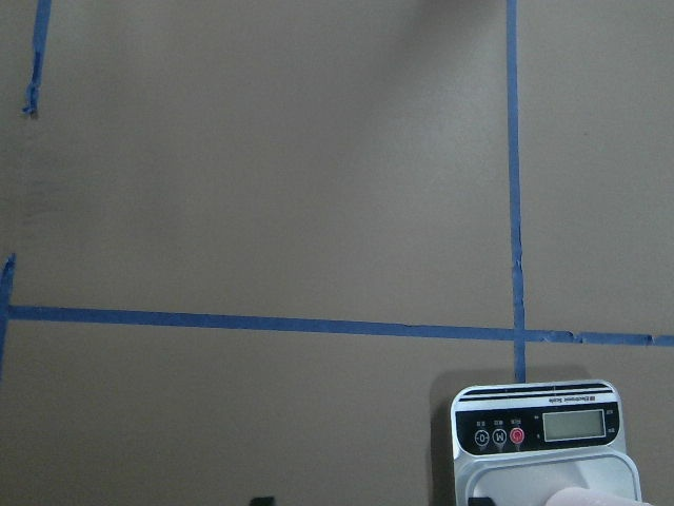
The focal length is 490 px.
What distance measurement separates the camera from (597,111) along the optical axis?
0.46 meters

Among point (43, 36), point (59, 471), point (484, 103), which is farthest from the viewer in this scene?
point (484, 103)

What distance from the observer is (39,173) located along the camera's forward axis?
0.37 m

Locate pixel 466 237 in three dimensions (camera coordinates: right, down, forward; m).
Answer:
(0.111, -0.016, 0.422)

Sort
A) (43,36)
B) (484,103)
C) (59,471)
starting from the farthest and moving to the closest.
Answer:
(484,103) → (43,36) → (59,471)

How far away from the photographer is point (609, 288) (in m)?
0.44

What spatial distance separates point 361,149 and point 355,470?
10.22 inches

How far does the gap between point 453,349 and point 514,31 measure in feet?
0.99

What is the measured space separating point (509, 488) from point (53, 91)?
0.46 m

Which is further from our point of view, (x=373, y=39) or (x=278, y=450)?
(x=373, y=39)

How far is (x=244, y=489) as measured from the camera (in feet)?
1.19

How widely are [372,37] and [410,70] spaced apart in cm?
4.4

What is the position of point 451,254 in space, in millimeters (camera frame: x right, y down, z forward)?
(97, -1, 417)

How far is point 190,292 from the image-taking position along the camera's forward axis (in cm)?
37.6

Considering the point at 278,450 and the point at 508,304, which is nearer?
the point at 278,450

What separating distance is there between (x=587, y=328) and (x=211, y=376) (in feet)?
1.05

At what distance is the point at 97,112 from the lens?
384 millimetres

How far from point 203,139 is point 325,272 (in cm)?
14.5

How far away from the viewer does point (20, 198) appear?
0.36 meters

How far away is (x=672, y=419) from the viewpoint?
42.9 cm

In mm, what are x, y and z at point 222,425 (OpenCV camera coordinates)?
(-86, 127, 367)

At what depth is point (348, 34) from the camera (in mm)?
430

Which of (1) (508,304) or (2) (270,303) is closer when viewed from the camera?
(2) (270,303)
